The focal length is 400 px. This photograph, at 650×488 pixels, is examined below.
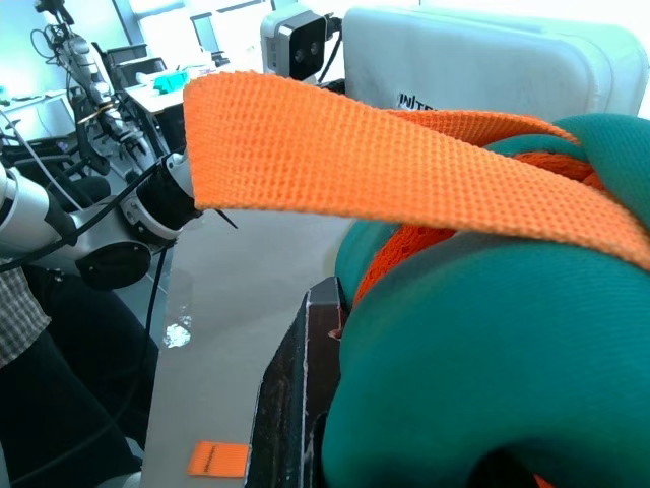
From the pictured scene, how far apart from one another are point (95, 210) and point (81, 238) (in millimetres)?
29

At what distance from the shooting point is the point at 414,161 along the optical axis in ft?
0.178

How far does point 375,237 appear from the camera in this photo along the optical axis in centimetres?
7.7

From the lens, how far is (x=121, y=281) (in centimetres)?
36.6

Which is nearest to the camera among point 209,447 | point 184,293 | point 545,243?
point 545,243

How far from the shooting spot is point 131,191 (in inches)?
13.78

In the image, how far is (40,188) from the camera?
310 mm

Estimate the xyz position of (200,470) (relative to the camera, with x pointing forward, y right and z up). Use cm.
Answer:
(31.1, -9.3, -17.8)

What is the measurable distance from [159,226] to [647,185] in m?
0.353

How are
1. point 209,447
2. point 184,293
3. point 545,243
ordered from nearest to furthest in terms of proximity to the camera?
point 545,243 < point 209,447 < point 184,293

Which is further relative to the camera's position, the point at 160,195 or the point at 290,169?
the point at 160,195

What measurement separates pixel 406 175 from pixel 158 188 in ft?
1.068

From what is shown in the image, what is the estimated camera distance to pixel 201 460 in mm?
318

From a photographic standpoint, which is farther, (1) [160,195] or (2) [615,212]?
(1) [160,195]

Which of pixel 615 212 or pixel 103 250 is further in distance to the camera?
pixel 103 250

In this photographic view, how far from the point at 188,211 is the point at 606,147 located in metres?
0.336

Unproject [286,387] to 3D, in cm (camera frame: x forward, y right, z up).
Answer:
(6.4, -0.5, -2.3)

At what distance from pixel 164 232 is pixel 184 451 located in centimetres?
18.7

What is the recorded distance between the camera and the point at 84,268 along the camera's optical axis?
1.119ft

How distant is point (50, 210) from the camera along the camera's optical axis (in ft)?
1.012

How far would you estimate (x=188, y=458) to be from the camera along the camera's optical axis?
324mm

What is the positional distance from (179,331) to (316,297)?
0.421 meters

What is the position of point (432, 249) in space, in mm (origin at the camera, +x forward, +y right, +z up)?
(60, 17, -1)
